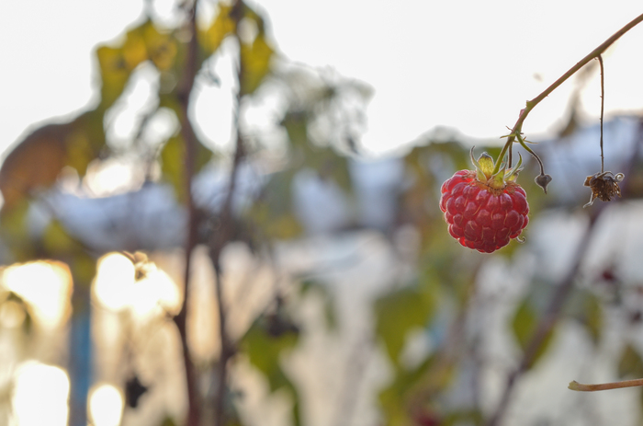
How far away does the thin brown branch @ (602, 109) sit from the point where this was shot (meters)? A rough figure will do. 0.16
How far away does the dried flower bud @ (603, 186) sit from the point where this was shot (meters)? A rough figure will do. 0.18
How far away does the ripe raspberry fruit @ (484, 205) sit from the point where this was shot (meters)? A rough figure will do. 0.19
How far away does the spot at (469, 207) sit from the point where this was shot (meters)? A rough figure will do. 0.19
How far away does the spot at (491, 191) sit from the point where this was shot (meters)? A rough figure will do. 0.19
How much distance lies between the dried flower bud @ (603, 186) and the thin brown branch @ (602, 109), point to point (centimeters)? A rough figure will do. 2
